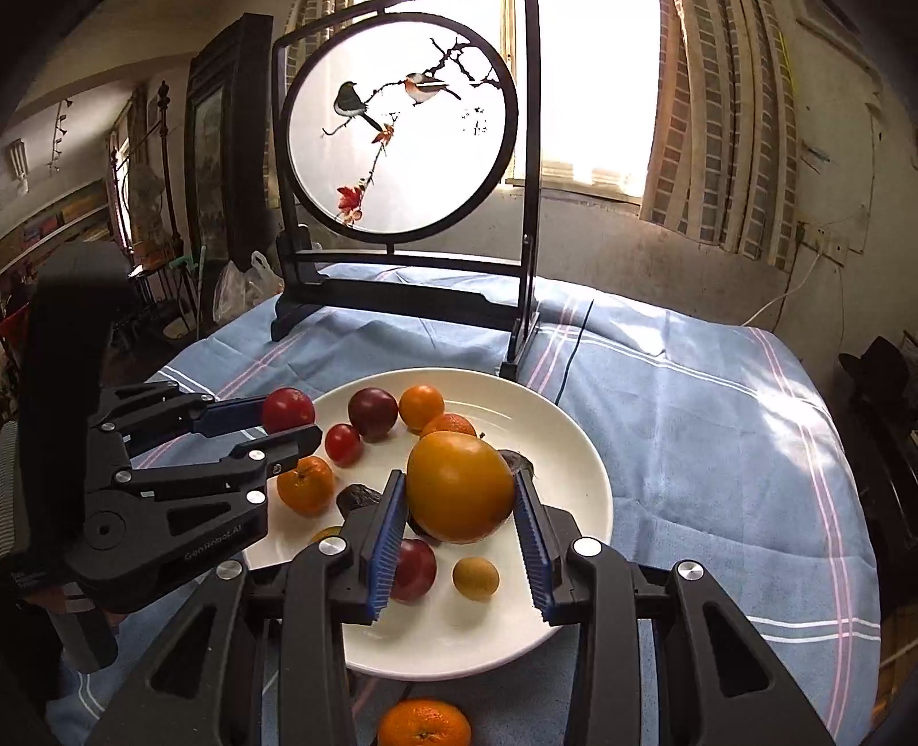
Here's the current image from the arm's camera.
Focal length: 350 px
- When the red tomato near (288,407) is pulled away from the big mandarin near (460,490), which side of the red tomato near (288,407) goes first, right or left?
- left
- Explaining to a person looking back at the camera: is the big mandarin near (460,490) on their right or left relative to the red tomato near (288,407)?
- left
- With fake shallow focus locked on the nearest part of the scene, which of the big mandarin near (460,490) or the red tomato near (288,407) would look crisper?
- the big mandarin
